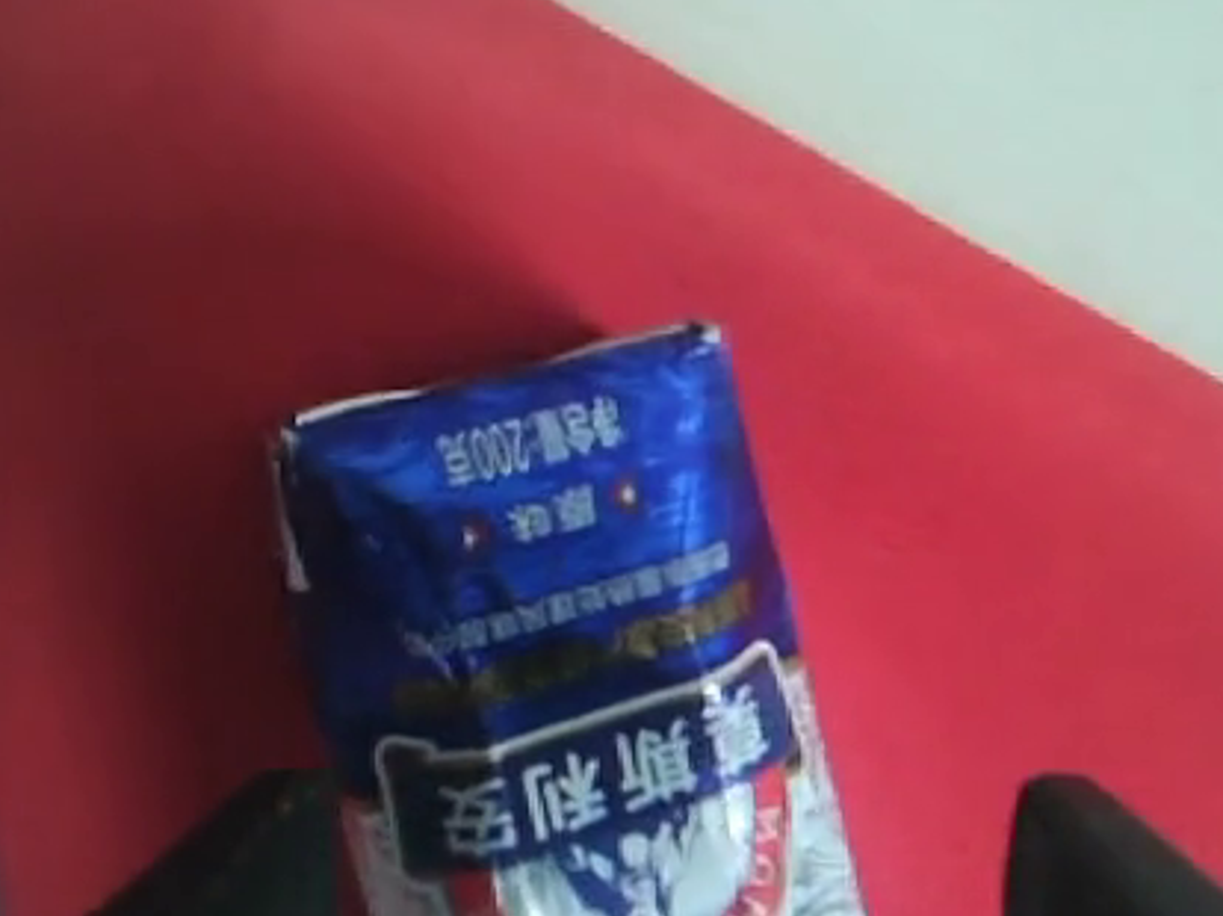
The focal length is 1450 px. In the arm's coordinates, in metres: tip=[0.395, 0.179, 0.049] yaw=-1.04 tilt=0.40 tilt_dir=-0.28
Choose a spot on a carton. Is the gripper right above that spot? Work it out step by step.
Carton: at (589, 713)
Spot straight below the gripper: (599, 792)
Error right in the picture ~ -0.001 m
Error up in the picture ~ 0.008 m
Picture right, in the arm's axes = (cos(yaw), sin(yaw)) = (cos(-1.04), sin(-1.04)) = (0.506, -0.862)
Picture up, in the arm's axes = (-sin(yaw), cos(yaw)) = (0.862, 0.506)
Move = error right * picture right + error up * picture up = -0.001 * (0.506, -0.862) + 0.008 * (0.862, 0.506) = (0.006, 0.005) m
Goal = tip + move = (0.395, 0.179) + (0.006, 0.005) = (0.401, 0.184) m
Distance to move = sqrt(0.006**2 + 0.005**2) = 0.008 m
Lined up (within 0.02 m)? 0.008 < 0.02, so yes
